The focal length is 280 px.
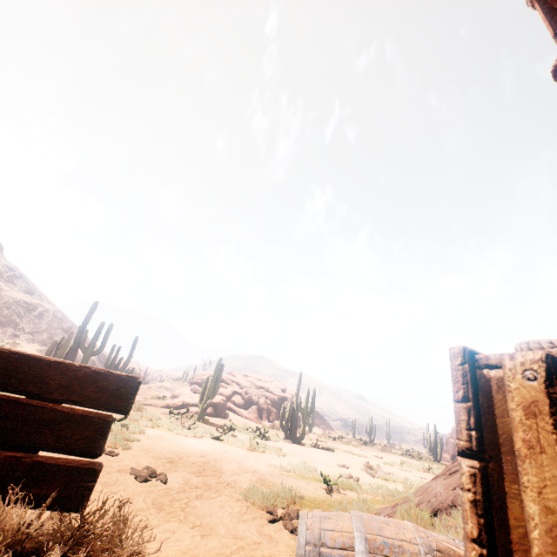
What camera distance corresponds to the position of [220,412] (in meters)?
21.6

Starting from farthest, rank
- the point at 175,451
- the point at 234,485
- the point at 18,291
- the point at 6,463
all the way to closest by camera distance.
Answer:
the point at 18,291 → the point at 175,451 → the point at 234,485 → the point at 6,463

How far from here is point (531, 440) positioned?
617 millimetres

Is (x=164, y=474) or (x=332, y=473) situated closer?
(x=164, y=474)

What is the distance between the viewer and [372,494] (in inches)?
245

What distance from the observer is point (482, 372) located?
0.80 meters

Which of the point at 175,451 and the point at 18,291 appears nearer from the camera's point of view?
the point at 175,451

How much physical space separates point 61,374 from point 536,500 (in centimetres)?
186

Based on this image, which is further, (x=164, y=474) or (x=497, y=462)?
(x=164, y=474)

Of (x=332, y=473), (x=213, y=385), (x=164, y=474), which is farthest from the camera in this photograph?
(x=213, y=385)

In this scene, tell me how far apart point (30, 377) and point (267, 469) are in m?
6.94

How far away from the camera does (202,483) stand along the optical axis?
15.3 feet

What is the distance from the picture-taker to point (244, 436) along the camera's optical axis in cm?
1335

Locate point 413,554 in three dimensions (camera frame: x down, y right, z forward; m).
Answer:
(1.44, 0.71, 1.45)

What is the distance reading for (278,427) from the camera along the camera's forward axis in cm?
2214

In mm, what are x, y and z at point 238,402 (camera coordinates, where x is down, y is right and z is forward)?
(11766, -3839, 26422)

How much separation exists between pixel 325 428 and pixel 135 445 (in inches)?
1638

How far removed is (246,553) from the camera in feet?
7.89

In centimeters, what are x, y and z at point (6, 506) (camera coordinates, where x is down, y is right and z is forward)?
(87, -104, 107)

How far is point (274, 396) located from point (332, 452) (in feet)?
44.5

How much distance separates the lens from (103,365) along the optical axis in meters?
52.4

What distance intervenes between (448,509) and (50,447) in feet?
14.1

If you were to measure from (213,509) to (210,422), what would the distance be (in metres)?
13.9
